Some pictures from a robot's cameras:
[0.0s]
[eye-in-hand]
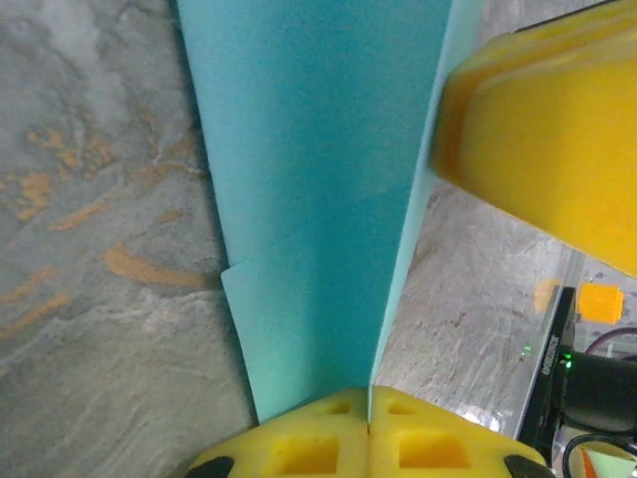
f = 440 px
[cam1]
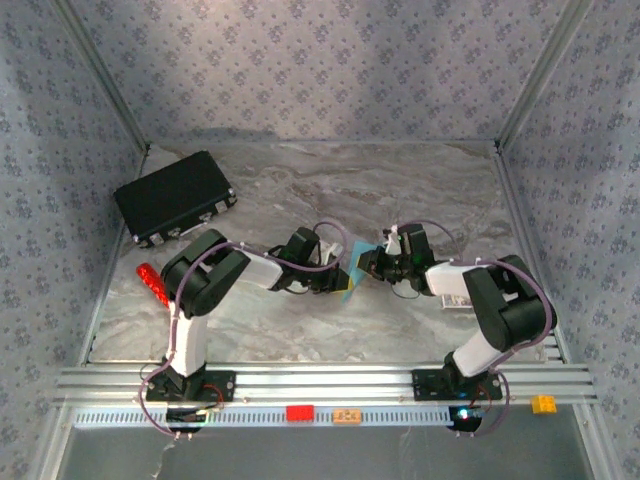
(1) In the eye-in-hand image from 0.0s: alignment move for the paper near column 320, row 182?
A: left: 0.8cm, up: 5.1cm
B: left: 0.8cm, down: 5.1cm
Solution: A
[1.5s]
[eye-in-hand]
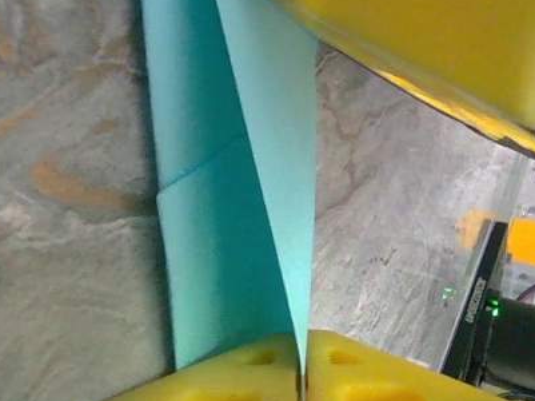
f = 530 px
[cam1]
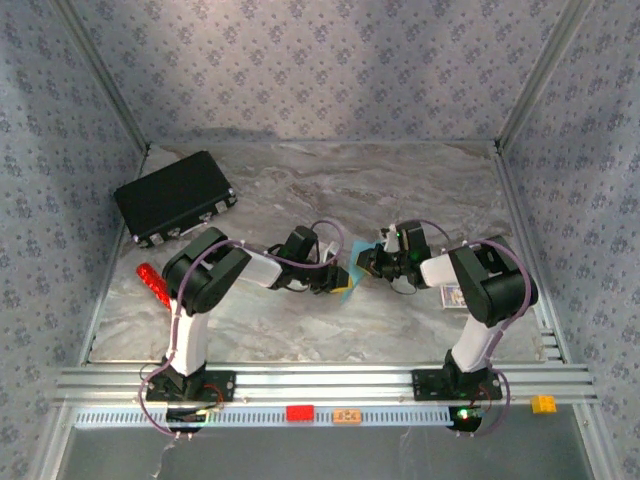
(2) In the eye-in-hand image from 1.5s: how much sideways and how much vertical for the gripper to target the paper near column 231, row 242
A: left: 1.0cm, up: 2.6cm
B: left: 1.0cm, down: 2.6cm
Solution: A
